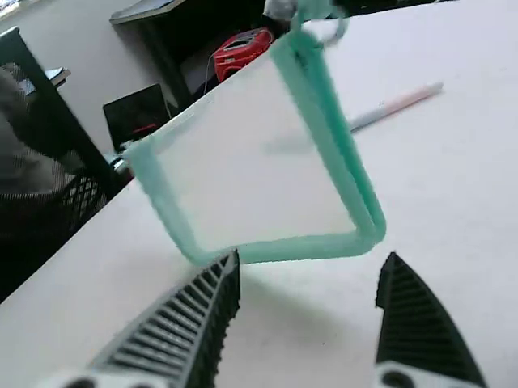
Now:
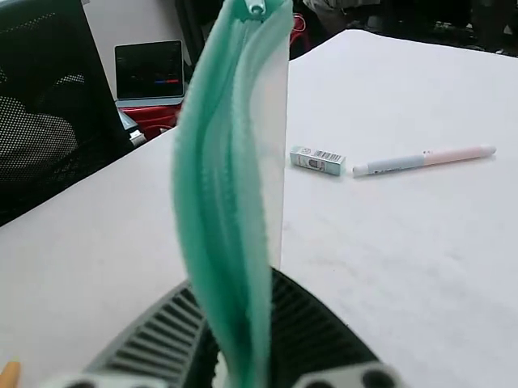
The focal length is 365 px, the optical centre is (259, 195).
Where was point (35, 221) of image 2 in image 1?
[58, 261]
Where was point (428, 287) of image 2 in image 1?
[401, 212]
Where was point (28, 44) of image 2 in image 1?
[18, 114]
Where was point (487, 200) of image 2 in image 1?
[442, 127]
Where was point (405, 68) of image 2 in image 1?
[353, 42]
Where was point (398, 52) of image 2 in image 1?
[345, 31]
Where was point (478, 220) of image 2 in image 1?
[437, 145]
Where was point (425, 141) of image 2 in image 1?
[380, 96]
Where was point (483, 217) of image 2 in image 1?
[440, 141]
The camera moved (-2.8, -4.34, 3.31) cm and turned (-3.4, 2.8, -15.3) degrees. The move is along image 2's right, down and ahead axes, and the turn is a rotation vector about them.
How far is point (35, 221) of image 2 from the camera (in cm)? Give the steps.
In image 1: (58, 261)
Lens distortion: small
With the camera's turn undone = (58, 261) rotated by (3.4, -2.8, 15.3) degrees = (27, 182)
Shift in y = 182 - 221 = -39 px
Pixels from centre = 182 - 195 = -13 px
Depth = (focal length · move down - pixels from centre · move ahead) / shift = (365 · (-4.34) - (-13) · 3.31) / (-39) = (-1584.1 - (-43.03)) / (-39) = -1541.07 / (-39) = 39.5 cm
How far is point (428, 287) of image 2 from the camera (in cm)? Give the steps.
In image 1: (401, 212)
Lens distortion: small
With the camera's turn undone = (401, 212) rotated by (3.4, -2.8, 15.3) degrees = (374, 224)
Shift in y = 224 - 287 = -63 px
Pixels from centre = 224 - 195 = 29 px
Depth = (focal length · move down - pixels from centre · move ahead) / shift = (365 · (-4.34) - 29 · 3.31) / (-63) = (-1584.1 - 95.99) / (-63) = -1680.09 / (-63) = 26.7 cm
